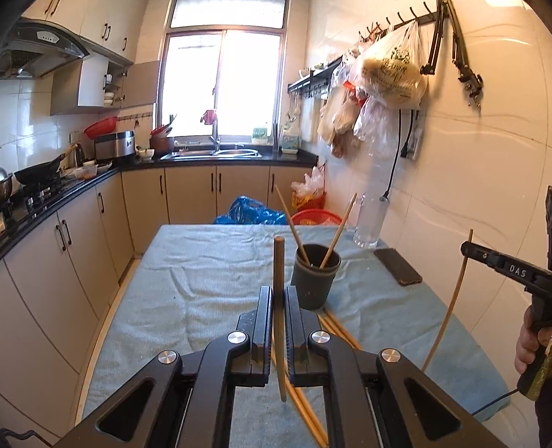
Q: depth from camera for the spot at (334, 348)
A: 6.6 centimetres
Q: depth from camera for the spot at (350, 106)
A: 94.8 centimetres
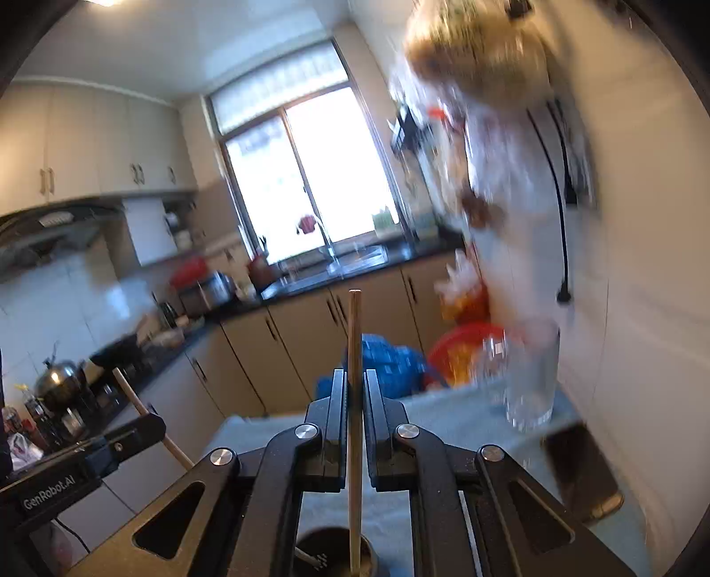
Q: depth from camera for the spot at (542, 464)
A: 25.1 centimetres
Q: depth from camera for the spot at (138, 355)
A: 107.8 centimetres
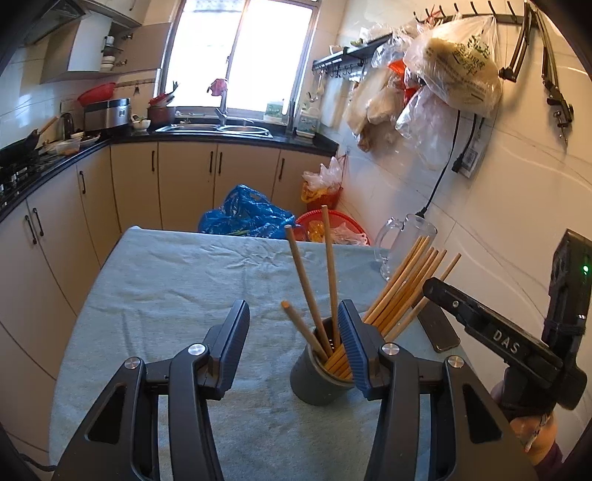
Q: depth from camera for the spot at (226, 148)
A: 117.7 centimetres
Q: depth from camera for the spot at (464, 281)
A: 48.9 centimetres
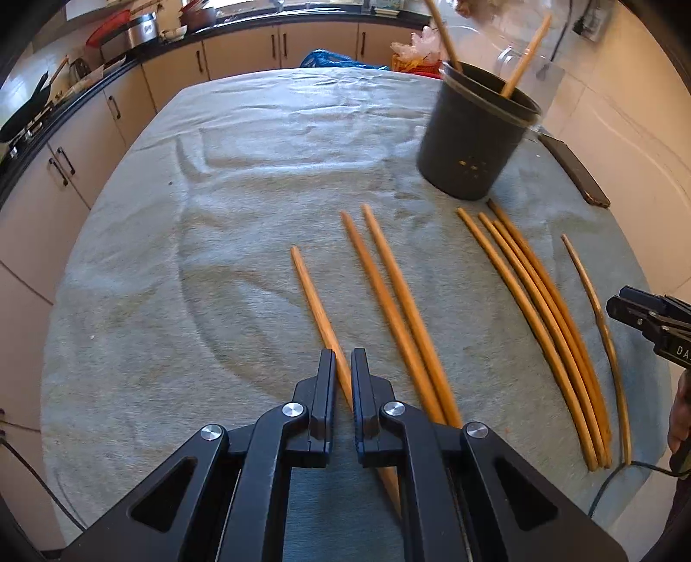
Q: depth from camera for the spot at (449, 129)
A: 16.0 centimetres
Q: depth from camera for the spot at (274, 368)
A: 13.0 centimetres
